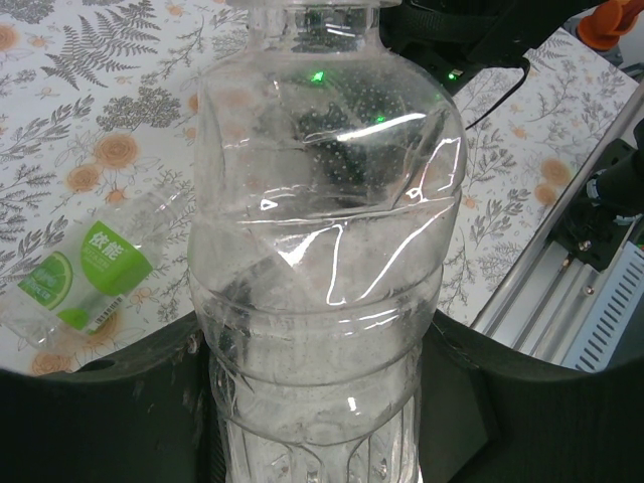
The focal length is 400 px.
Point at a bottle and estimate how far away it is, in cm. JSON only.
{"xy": [70, 294], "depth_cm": 28.6}
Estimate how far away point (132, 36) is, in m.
0.46
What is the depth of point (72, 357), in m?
0.32
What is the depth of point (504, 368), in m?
0.07
